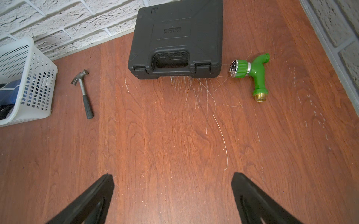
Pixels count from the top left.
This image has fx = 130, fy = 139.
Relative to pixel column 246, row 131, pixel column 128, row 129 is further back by 71 mm.
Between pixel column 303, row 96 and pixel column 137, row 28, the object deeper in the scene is pixel column 137, row 28.
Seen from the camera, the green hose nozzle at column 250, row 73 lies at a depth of 293 mm.
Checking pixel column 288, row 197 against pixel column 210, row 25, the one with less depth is pixel column 288, row 197.
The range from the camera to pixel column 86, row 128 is 390 mm.
